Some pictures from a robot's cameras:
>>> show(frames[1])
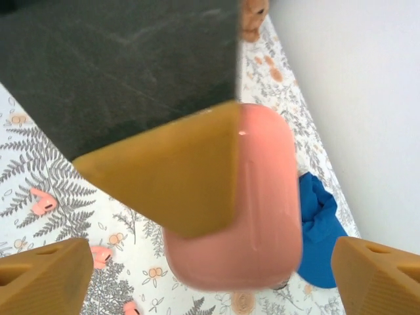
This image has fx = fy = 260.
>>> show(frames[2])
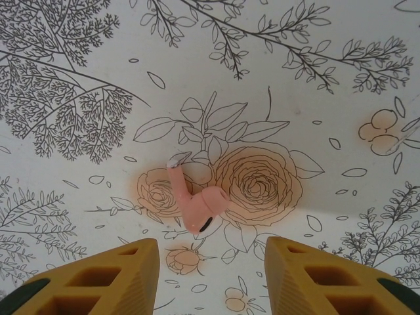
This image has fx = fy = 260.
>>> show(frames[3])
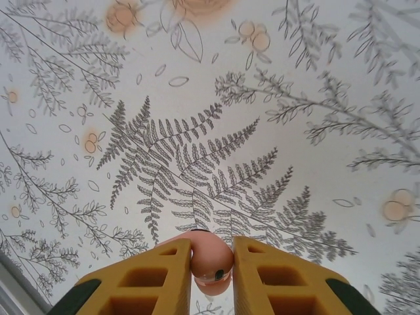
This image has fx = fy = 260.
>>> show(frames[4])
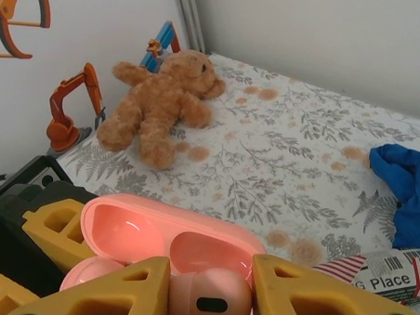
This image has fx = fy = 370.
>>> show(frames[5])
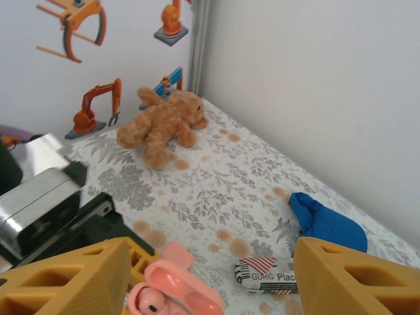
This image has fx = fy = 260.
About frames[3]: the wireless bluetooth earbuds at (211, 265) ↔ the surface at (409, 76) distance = 11.8 centimeters
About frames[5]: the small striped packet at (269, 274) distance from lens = 46.6 centimeters
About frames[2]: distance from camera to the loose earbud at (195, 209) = 11.6 centimeters
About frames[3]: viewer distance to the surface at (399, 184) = 12.0 centimeters
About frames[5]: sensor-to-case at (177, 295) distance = 17.3 centimeters
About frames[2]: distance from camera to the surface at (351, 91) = 9.0 centimeters
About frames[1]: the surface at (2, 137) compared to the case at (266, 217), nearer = the case at (266, 217)
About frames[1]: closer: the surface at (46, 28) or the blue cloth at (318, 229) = the surface at (46, 28)
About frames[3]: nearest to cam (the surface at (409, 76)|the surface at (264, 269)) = the surface at (264, 269)
